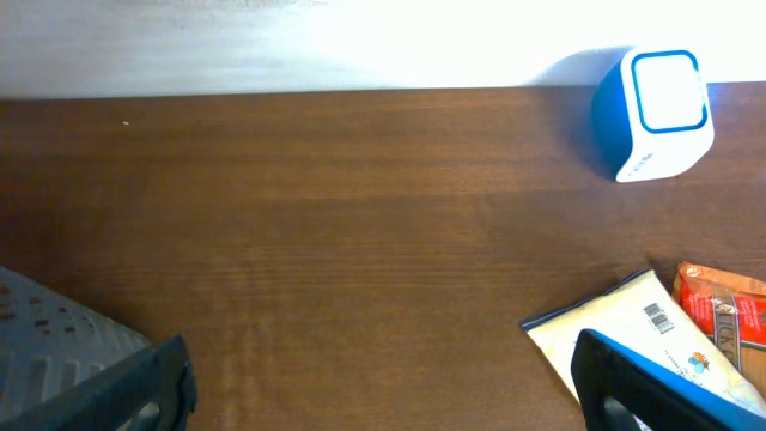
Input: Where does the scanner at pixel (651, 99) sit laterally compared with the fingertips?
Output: 10.7 inches to the right
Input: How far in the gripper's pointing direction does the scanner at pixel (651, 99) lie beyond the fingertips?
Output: 13.2 inches
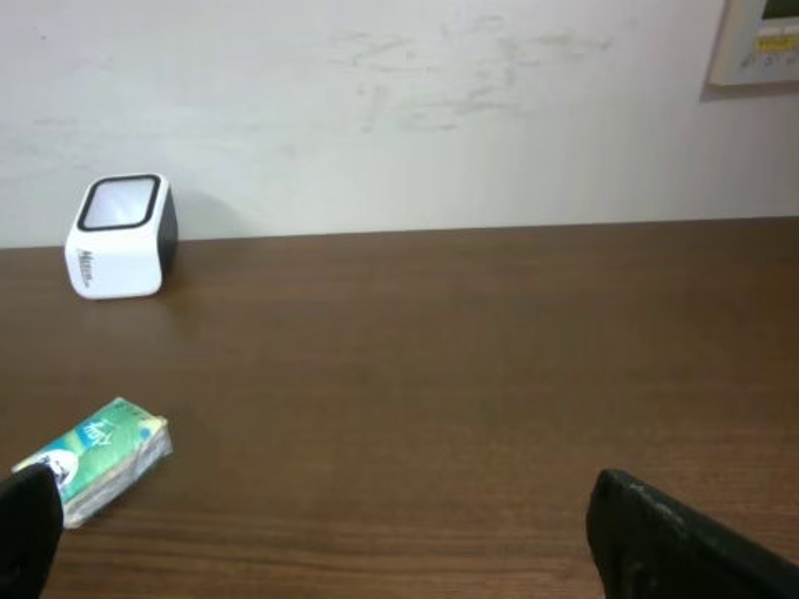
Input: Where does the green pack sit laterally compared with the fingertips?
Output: 4.9 inches to the left
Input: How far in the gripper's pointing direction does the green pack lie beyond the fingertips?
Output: 6.6 inches
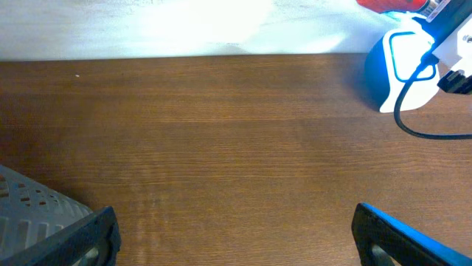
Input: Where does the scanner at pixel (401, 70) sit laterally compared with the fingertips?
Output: 10.7 inches to the right
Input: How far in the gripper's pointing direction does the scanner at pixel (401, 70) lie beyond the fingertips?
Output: 12.9 inches
